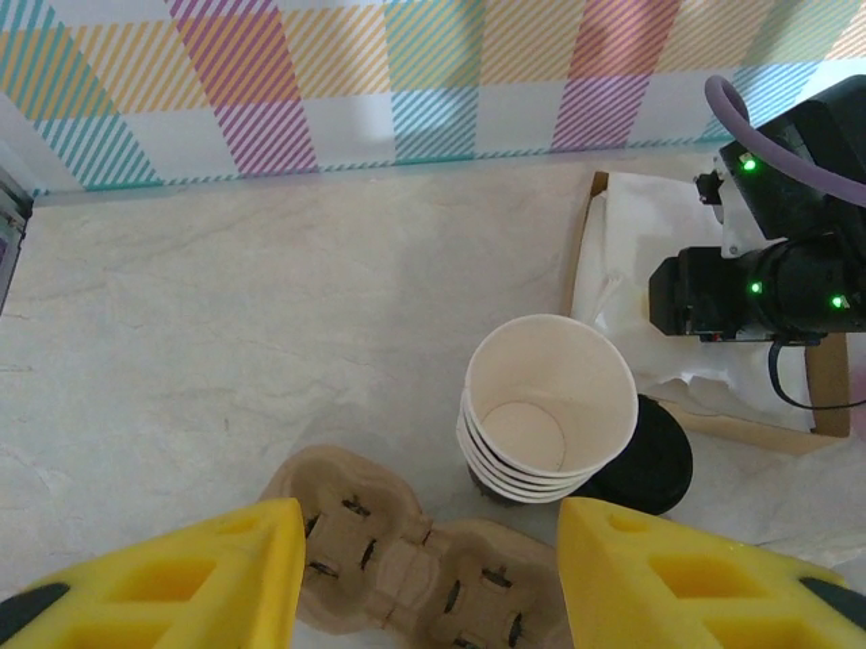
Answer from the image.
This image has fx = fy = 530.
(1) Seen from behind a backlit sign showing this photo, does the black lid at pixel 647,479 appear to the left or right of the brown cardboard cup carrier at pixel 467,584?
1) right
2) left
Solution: 2)
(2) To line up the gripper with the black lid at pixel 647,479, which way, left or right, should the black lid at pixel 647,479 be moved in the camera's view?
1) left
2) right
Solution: 1)
